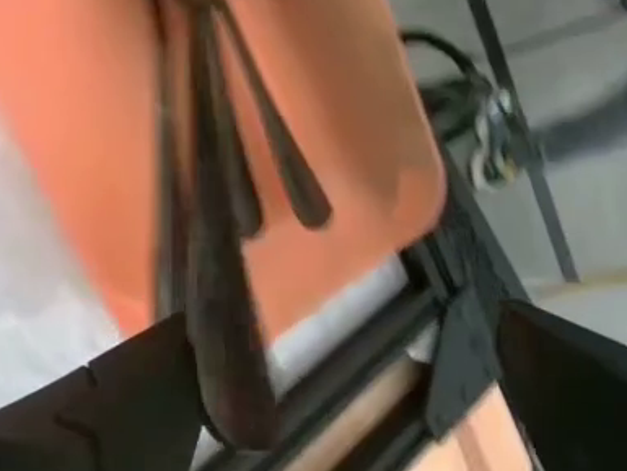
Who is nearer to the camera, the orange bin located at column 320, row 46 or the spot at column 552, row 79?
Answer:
the orange bin located at column 320, row 46
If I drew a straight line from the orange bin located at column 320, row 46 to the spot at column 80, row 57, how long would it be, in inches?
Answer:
around 3.6 inches
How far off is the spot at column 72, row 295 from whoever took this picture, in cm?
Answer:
around 19.4 centimetres
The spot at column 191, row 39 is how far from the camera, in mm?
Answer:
around 188 millimetres
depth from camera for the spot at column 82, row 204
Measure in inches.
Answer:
around 7.4 inches
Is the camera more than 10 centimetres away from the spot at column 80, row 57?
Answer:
yes
